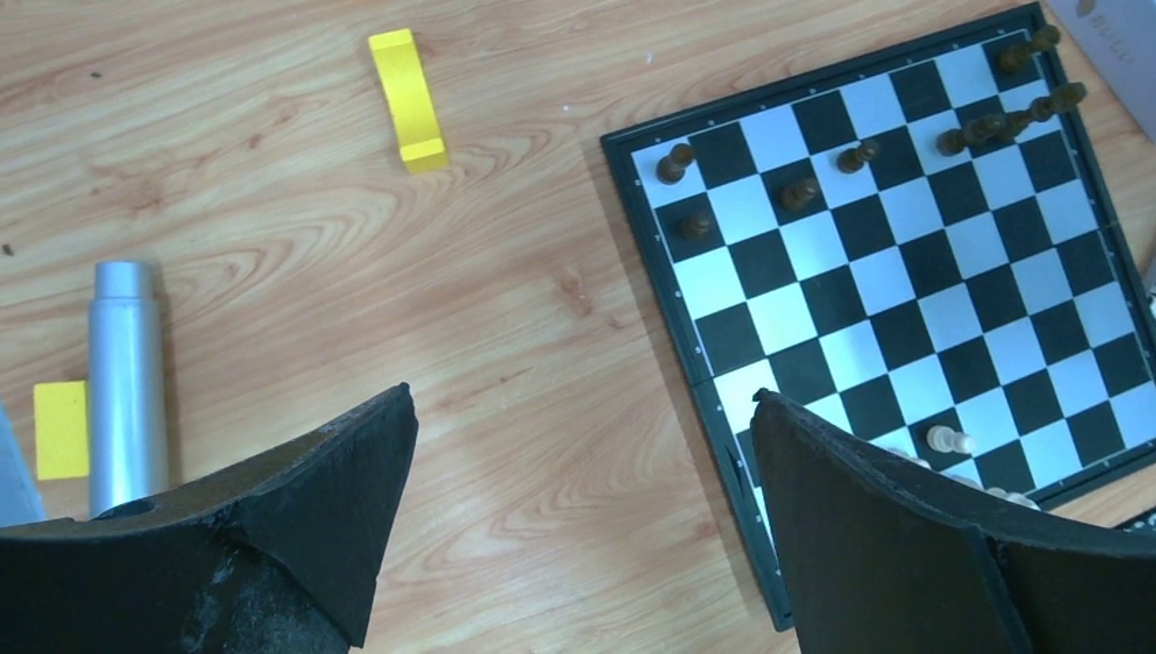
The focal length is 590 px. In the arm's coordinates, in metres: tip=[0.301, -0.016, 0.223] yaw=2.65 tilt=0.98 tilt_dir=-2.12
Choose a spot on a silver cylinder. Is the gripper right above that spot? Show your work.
Silver cylinder: at (126, 367)
Going straight down, the gripper lands at: (553, 389)
Offset right in the picture ~ -0.226 m
Offset up in the picture ~ 0.008 m
Picture right, in the arm's axes = (cos(yaw), sin(yaw)) = (cos(2.65), sin(2.65)) = (-0.882, 0.472)
Picture up, in the arm's axes = (-sin(yaw), cos(yaw)) = (-0.472, -0.882)
Move = offset right * picture right + offset up * picture up = -0.226 * (-0.882, 0.472) + 0.008 * (-0.472, -0.882) = (0.196, -0.114) m
New position = tip + move = (0.301, -0.016) + (0.196, -0.114) = (0.497, -0.130) m
Length of the move = sqrt(0.196**2 + (-0.114)**2) = 0.227 m
Lined up (within 0.02 m)? 0.227 >= 0.02, so no
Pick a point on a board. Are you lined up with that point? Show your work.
Board: at (924, 303)
Going straight down, the gripper lands at: (553, 389)
Offset right in the picture ~ 0.232 m
Offset up in the picture ~ 0.057 m
Picture right, in the arm's axes = (cos(yaw), sin(yaw)) = (cos(2.65), sin(2.65)) = (-0.882, 0.472)
Picture up, in the arm's axes = (-sin(yaw), cos(yaw)) = (-0.472, -0.882)
Move = offset right * picture right + offset up * picture up = 0.232 * (-0.882, 0.472) + 0.057 * (-0.472, -0.882) = (-0.232, 0.059) m
New position = tip + move = (0.301, -0.016) + (-0.232, 0.059) = (0.069, 0.043) m
Length of the move = sqrt((-0.232)**2 + 0.059**2) = 0.239 m
Lined up (within 0.02 m)? 0.239 >= 0.02, so no
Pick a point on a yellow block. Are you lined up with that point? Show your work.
Yellow block: at (62, 395)
Going straight down, the gripper lands at: (553, 389)
Offset right in the picture ~ -0.258 m
Offset up in the picture ~ -0.007 m
Picture right, in the arm's axes = (cos(yaw), sin(yaw)) = (cos(2.65), sin(2.65)) = (-0.882, 0.472)
Picture up, in the arm's axes = (-sin(yaw), cos(yaw)) = (-0.472, -0.882)
Move = offset right * picture right + offset up * picture up = -0.258 * (-0.882, 0.472) + (-0.007) * (-0.472, -0.882) = (0.231, -0.116) m
New position = tip + move = (0.301, -0.016) + (0.231, -0.116) = (0.532, -0.132) m
Length of the move = sqrt(0.231**2 + (-0.116)**2) = 0.258 m
Lined up (within 0.02 m)? 0.258 >= 0.02, so no
